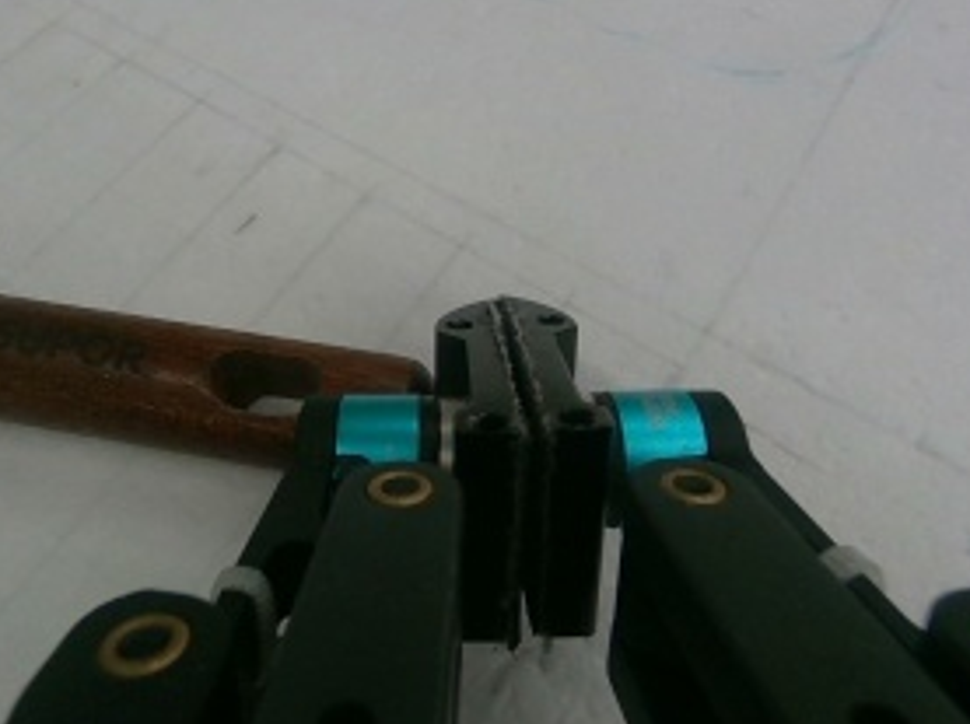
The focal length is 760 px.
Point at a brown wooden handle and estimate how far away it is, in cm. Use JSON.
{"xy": [148, 382], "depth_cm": 9.7}
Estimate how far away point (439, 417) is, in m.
0.076
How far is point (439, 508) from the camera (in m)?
0.061
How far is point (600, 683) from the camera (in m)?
0.096
